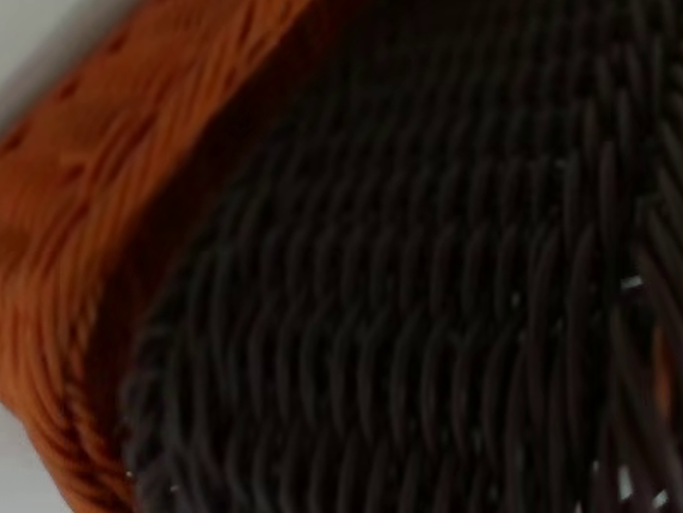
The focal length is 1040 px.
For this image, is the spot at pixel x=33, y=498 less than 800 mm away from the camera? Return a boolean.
True
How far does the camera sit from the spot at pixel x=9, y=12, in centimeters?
29 cm
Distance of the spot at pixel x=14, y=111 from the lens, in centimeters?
30 cm
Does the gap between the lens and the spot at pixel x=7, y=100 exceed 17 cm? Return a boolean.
True
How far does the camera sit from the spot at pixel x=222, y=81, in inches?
10 in
